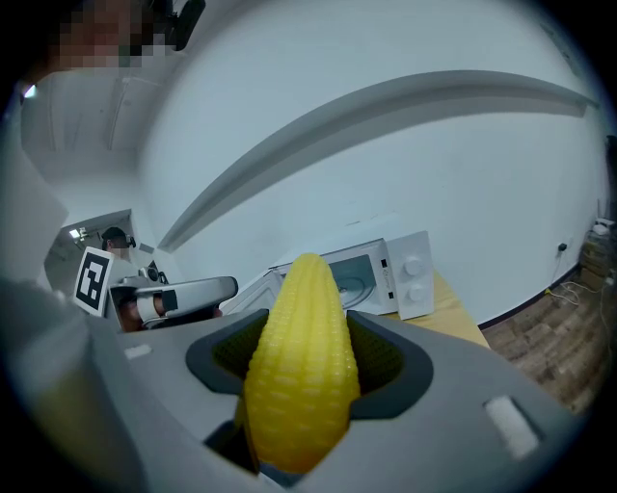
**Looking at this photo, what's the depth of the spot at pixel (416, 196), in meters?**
~0.544 meters

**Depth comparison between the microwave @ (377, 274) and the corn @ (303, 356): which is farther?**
the microwave

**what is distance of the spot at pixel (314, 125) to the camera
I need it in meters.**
~0.569 meters

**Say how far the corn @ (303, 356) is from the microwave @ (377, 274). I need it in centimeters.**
~34.0 centimeters

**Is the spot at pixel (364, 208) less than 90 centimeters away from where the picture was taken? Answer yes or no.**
yes

